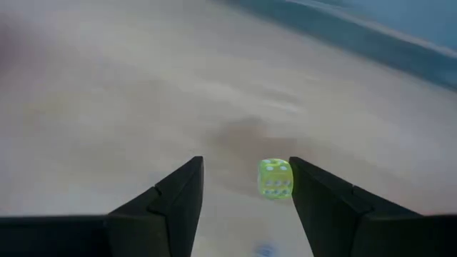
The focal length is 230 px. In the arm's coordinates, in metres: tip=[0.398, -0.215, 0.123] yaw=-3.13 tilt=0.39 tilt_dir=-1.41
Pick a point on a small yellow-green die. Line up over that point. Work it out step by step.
Small yellow-green die: at (275, 178)
Where the gripper would land: (245, 149)
Gap right in the image ≈ 0.011 m
Gap up in the image ≈ -0.005 m
Image right, in the arm's axes = (cos(yaw), sin(yaw)) = (cos(-3.13), sin(-3.13)) = (-1.000, -0.012)
Image up, in the arm's axes = (-sin(yaw), cos(yaw)) = (0.012, -1.000)
Move = gap right × image right + gap up × image up = 0.011 × (-1.000, -0.012) + (-0.005) × (0.012, -1.000) = (-0.011, 0.005) m
New position = tip + move = (0.398, -0.215) + (-0.011, 0.005) = (0.387, -0.210) m
Distance to move = √((-0.011)² + 0.005²) = 0.012 m
Lined up before the move (within 0.02 m)? 0.012 < 0.02, so yes
